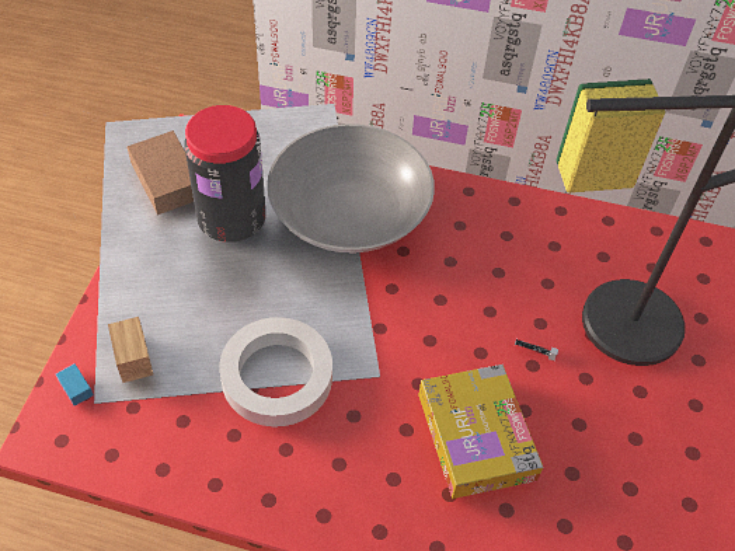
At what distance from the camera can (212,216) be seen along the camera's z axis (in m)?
1.01

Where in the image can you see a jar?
(226,173)

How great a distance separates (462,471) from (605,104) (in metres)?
0.35

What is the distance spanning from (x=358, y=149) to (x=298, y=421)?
1.167 ft

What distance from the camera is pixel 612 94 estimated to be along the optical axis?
0.75m

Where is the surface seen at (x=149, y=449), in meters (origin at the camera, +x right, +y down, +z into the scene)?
(-0.214, 0.171, 0.895)

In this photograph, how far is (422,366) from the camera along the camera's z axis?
0.96m

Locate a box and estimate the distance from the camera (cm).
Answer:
(163,171), 106.6 cm

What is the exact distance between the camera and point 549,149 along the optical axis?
4.889 feet

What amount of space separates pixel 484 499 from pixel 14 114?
5.397ft

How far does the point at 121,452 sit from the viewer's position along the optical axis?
2.925 ft

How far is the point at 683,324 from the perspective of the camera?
991mm

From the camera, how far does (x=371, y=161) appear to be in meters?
1.10

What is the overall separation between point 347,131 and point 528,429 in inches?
16.45

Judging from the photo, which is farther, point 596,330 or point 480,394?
point 596,330

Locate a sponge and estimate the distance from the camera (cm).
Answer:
(608, 138), 75.8 cm

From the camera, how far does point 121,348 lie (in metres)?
0.92

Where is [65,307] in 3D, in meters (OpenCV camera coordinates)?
(-0.599, 0.064, 1.795)

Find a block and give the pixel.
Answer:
(131, 349)
